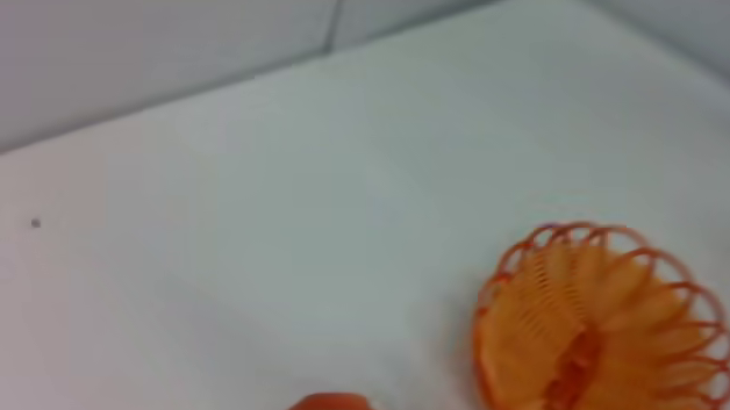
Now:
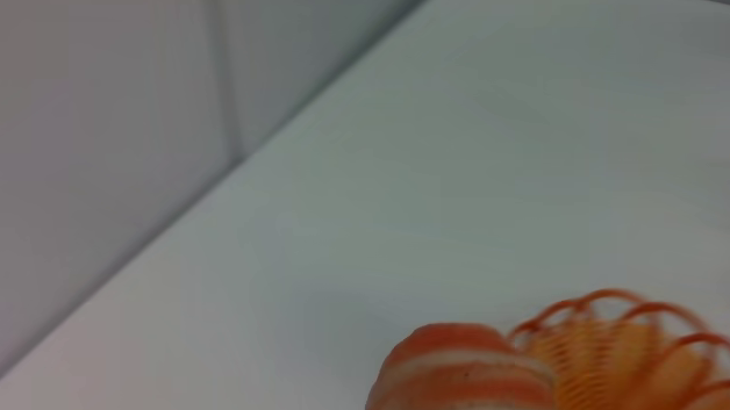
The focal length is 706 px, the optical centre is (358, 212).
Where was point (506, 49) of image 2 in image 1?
[571, 54]
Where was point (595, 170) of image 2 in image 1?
[623, 163]
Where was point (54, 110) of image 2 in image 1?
out of view
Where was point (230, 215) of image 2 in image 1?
[314, 86]
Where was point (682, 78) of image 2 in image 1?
[709, 127]
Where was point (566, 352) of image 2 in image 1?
[577, 263]
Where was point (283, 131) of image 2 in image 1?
[370, 44]
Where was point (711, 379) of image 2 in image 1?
[687, 318]
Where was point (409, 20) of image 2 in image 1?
[495, 4]
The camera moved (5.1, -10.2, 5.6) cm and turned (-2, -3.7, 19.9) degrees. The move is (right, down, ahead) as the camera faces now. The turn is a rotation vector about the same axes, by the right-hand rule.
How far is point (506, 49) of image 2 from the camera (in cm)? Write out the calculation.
Match in image 1: (571, 54)
Lens distortion: small
With the camera's turn undone = (571, 54) rotated by (2, 3.7, -19.9) degrees = (550, -48)
Shift in y = -48 - 49 = -97 px
Pixels from centre = -48 - 212 = -260 px
Depth = (focal length · move down - pixels from centre · move ahead) / shift = (706 · (-10.2) - (-260) · 5.6) / (-97) = (-7201.2 - (-1456)) / (-97) = -5745.2 / (-97) = 59.2 cm
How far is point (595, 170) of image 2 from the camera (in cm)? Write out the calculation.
Match in image 1: (623, 163)
Lens distortion: small
With the camera's turn undone = (623, 163) rotated by (2, 3.7, -19.9) degrees = (639, 39)
Shift in y = 39 - 170 = -131 px
Pixels from centre = 39 - 212 = -173 px
Depth = (focal length · move down - pixels from centre · move ahead) / shift = (706 · (-10.2) - (-173) · 5.6) / (-131) = (-7201.2 - (-968.8)) / (-131) = -6232.4 / (-131) = 47.6 cm
